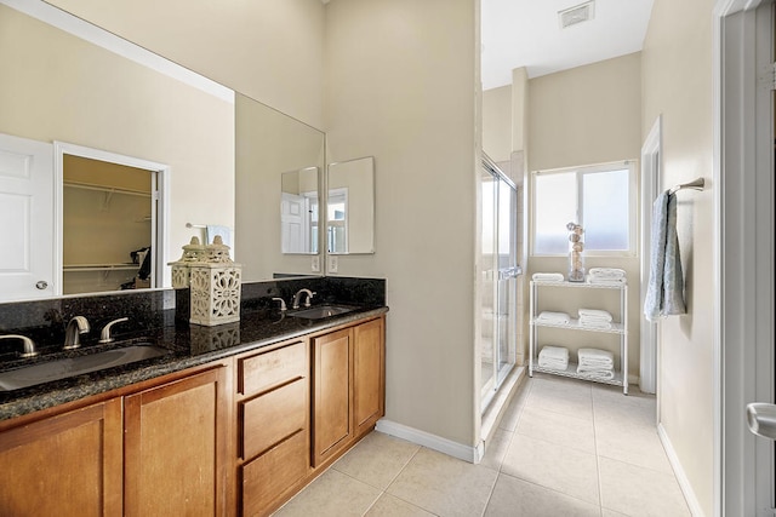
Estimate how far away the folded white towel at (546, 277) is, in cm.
327.7
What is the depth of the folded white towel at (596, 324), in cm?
305.1
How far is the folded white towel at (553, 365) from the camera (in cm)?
323.2
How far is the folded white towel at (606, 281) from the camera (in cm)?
300.8
